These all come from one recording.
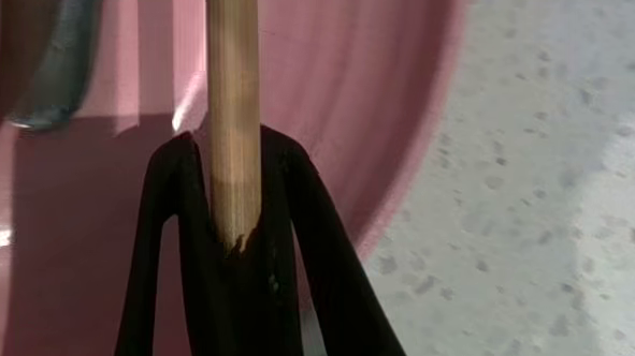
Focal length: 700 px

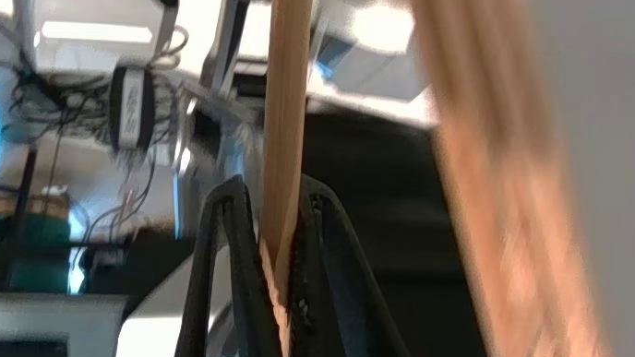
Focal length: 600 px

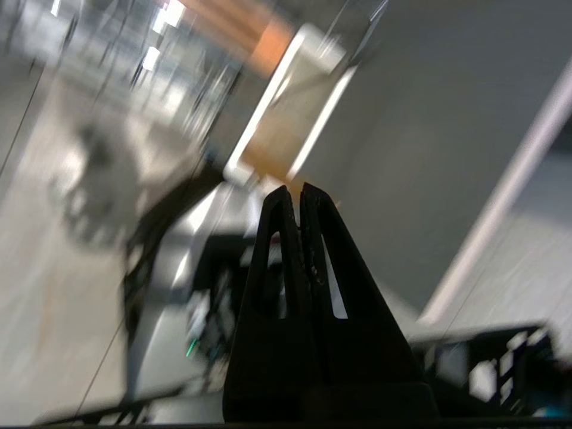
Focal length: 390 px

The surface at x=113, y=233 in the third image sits 92.3 cm from the camera.
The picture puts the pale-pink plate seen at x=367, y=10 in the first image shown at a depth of 14.4 cm.
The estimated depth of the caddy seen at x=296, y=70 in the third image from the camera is 42.2 cm.
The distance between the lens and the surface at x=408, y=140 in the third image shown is 38.4 cm.
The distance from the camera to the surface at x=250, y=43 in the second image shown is 68.8 cm.
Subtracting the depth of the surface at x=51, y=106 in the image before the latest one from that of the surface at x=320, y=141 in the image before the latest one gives -81.3 cm.
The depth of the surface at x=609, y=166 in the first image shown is 18.6 cm.
